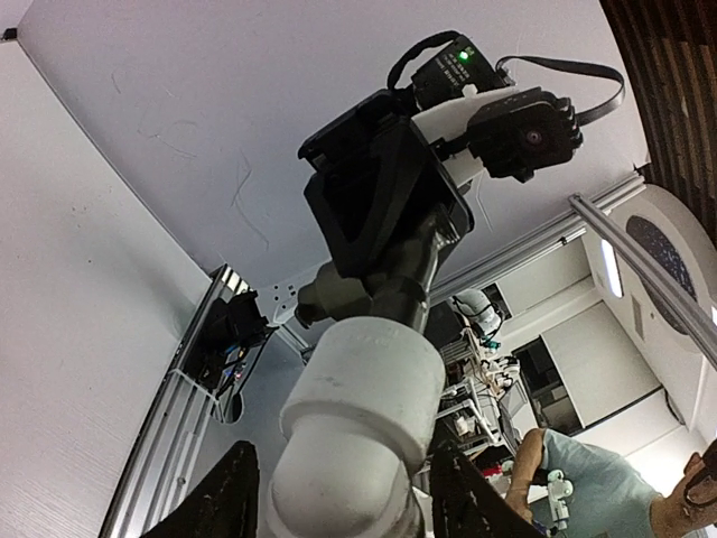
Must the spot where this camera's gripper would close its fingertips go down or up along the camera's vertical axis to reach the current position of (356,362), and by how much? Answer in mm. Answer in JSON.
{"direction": "up", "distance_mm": 29}

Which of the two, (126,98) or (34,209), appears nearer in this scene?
(34,209)

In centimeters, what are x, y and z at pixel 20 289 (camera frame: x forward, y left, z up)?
(38.4, 44.4, -3.7)

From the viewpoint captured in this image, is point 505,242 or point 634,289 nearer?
point 505,242

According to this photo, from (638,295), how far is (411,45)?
4.370m

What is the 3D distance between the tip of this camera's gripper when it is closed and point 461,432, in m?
3.133

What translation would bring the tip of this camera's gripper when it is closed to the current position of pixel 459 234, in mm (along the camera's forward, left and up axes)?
(100, -58, 66)

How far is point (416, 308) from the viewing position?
11.8 centimetres

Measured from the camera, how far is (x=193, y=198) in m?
0.726

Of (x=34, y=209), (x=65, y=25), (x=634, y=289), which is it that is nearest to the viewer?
(x=34, y=209)

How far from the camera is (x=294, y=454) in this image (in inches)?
2.96

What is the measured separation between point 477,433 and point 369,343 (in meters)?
3.160

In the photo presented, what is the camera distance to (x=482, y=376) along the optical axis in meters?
2.573

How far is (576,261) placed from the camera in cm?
501.4

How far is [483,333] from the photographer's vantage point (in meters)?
2.045

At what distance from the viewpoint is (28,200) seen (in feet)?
1.459

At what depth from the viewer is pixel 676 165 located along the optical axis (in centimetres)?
184.9

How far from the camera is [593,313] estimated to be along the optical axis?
16.388 feet

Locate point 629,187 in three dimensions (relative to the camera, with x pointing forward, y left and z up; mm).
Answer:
(656, -600, 160)

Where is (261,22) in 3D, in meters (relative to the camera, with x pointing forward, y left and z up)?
(0.549, 0.148, 0.406)

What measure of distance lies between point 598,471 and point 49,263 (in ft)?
4.086

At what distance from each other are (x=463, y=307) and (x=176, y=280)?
168.4cm

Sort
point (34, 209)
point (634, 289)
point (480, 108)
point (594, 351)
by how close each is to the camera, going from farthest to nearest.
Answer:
point (594, 351)
point (634, 289)
point (34, 209)
point (480, 108)

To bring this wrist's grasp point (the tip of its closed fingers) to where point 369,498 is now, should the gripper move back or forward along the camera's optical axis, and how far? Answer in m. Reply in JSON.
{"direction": "back", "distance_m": 0.027}

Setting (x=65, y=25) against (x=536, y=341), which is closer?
(x=65, y=25)

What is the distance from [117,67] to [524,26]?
751mm

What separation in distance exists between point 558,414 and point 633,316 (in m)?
1.760
